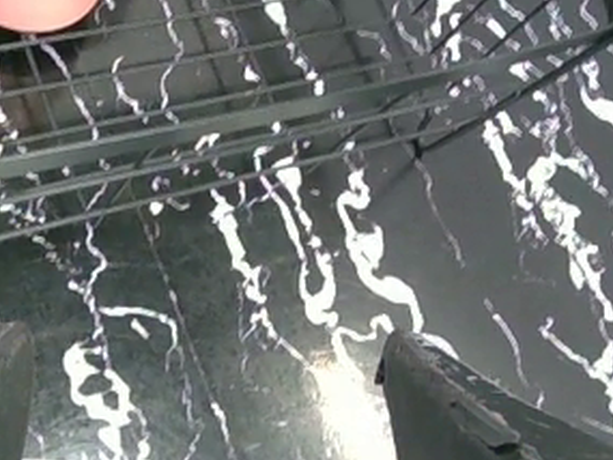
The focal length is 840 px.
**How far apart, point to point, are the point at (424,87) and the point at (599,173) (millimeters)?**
roughly 270 millimeters

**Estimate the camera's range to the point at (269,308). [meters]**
roughly 0.437 meters

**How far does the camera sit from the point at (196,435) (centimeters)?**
roughly 40.0 centimeters

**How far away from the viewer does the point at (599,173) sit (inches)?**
roughly 22.1 inches

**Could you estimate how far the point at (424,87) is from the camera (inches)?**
roughly 13.1 inches

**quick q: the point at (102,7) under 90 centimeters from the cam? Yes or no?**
yes

